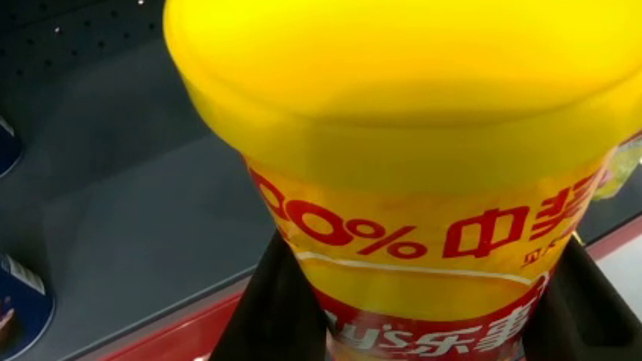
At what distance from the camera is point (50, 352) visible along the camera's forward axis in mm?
339

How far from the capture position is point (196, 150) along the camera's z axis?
0.429m

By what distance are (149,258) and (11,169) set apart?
0.162 meters

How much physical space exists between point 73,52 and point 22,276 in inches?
9.73

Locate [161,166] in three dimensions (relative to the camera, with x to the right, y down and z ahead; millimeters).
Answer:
(-128, -10, 423)

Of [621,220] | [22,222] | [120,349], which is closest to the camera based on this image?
[120,349]

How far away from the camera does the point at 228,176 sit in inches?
16.06

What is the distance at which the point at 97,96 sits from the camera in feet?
1.580

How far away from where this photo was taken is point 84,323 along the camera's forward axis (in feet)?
1.143

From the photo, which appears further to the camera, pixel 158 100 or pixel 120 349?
pixel 158 100

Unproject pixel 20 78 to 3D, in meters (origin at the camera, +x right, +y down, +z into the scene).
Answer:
(-0.272, -0.092, 0.496)

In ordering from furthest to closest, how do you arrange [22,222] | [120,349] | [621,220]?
[621,220] → [22,222] → [120,349]

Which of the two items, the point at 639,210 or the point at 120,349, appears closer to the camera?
the point at 120,349

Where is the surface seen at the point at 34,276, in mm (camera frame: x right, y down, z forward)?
(-190, 65, 352)

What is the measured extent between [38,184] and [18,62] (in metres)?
0.130

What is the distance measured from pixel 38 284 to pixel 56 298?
0.017 meters

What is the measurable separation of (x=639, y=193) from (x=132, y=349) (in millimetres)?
826

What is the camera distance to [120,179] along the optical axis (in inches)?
16.54

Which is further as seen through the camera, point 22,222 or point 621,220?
point 621,220

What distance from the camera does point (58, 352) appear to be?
339mm

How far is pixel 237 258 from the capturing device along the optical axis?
0.360 m

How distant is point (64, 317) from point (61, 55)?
261 millimetres

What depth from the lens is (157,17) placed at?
0.507 m
